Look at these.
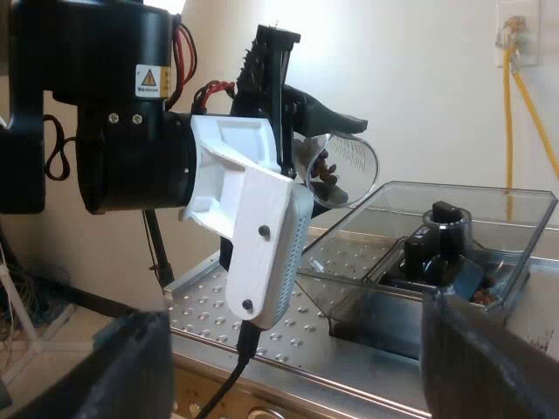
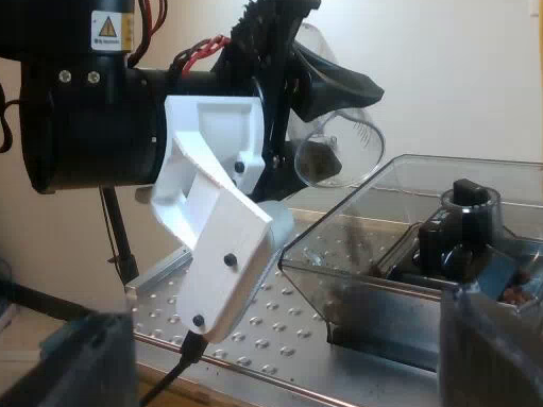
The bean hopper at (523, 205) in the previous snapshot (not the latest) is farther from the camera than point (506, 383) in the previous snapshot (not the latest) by 338 mm.
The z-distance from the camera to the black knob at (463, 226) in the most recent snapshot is 397 mm.
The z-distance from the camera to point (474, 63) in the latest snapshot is 1118 mm.
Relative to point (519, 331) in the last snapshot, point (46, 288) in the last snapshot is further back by 2511 mm.
